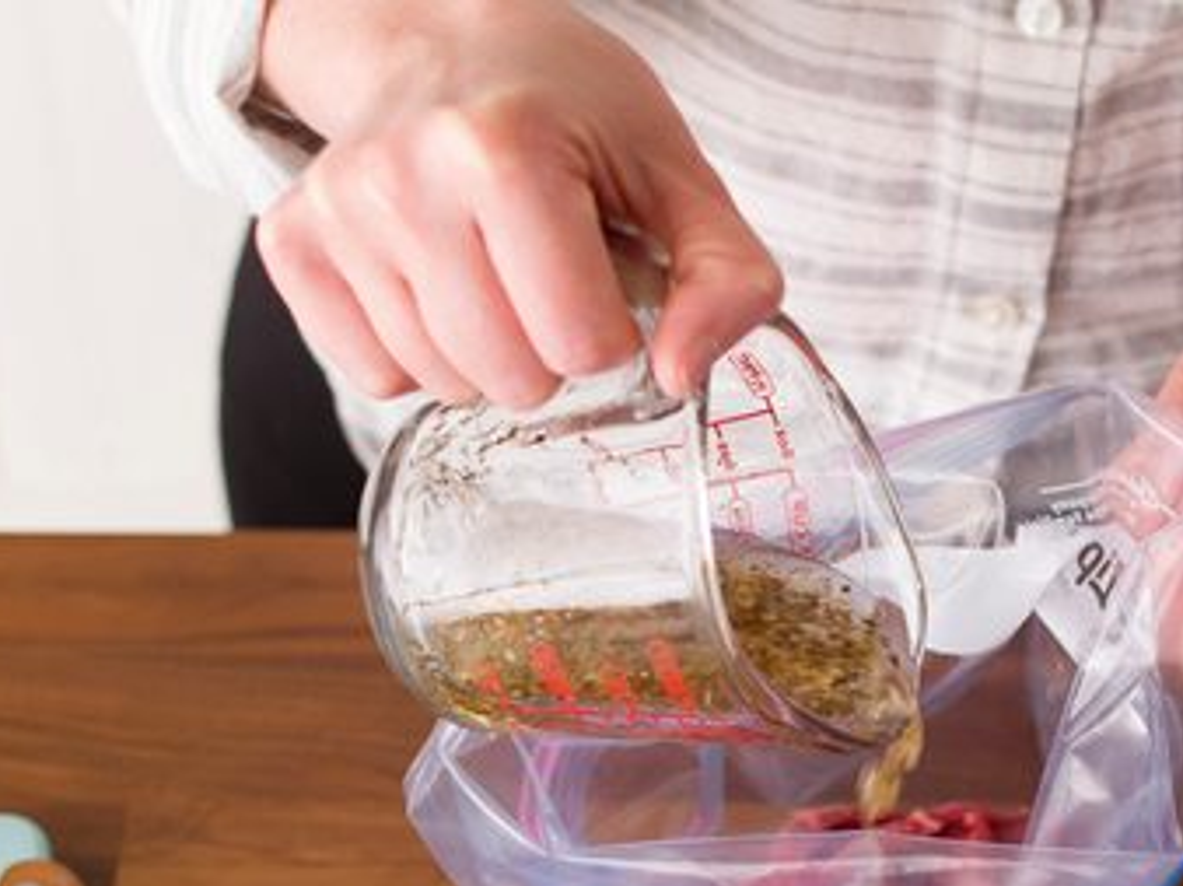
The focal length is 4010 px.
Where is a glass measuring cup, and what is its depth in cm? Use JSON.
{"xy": [649, 555], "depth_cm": 80.8}
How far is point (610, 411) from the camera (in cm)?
82.0
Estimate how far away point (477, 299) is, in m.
0.802
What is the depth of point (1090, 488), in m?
0.936
